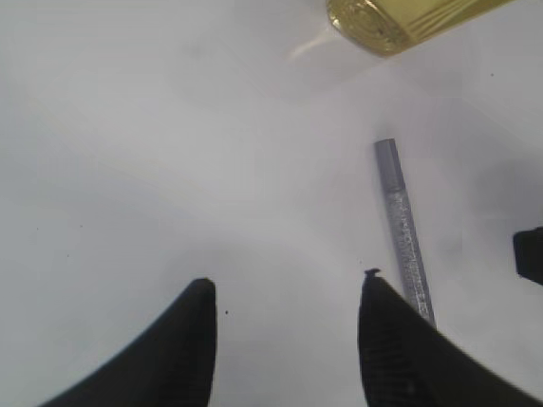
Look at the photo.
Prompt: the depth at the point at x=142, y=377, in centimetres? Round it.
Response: Its depth is about 8 centimetres.

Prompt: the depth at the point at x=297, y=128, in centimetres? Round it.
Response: Its depth is about 28 centimetres.

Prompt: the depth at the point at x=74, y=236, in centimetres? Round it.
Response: Its depth is about 25 centimetres.

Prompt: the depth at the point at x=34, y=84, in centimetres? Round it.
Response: Its depth is about 24 centimetres.

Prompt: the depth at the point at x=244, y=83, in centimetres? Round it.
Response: Its depth is about 27 centimetres.

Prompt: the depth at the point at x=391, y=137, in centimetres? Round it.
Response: Its depth is about 29 centimetres.

